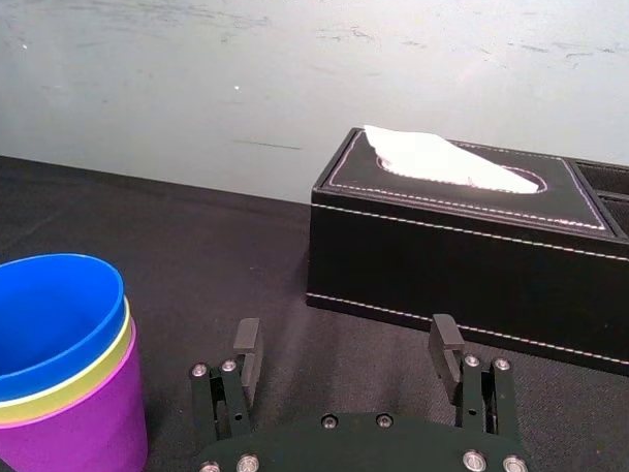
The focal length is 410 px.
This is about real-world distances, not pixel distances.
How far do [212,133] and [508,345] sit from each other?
586mm

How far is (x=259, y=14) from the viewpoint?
584 mm

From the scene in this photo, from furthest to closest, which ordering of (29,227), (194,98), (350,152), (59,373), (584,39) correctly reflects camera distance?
(194,98) > (584,39) > (29,227) > (350,152) > (59,373)

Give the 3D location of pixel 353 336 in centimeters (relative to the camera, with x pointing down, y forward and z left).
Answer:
(6.8, 27.5, -2.7)

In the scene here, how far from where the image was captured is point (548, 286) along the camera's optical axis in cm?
23.5

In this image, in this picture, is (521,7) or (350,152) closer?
(350,152)

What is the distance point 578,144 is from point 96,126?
2.639 ft

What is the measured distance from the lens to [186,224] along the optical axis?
38.2 centimetres

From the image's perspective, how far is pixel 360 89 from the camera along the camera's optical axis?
1.962ft

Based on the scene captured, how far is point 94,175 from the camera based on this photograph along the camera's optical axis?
0.458 metres

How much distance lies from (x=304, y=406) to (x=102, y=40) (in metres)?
0.696

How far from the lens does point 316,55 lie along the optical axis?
23.26 inches

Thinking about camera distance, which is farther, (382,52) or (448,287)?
(382,52)

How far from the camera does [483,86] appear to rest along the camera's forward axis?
21.73 inches

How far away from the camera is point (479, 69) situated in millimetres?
543

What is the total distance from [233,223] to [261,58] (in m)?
0.342

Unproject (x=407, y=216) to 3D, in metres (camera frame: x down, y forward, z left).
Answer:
(-0.011, 0.236, -0.054)
